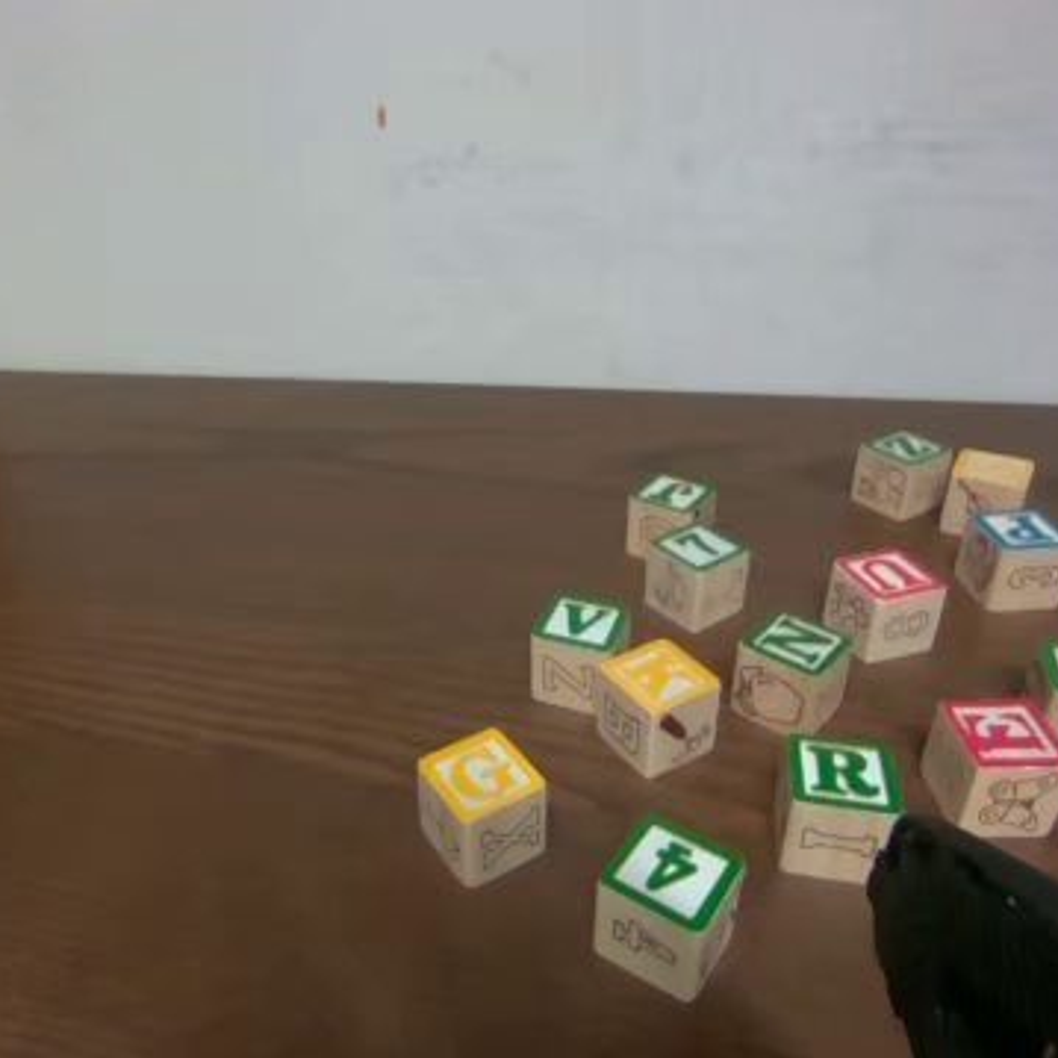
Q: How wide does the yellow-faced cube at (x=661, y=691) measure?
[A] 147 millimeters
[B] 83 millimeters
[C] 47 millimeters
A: C
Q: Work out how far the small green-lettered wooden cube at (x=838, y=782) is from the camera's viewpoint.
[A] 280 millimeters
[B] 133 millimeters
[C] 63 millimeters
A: A
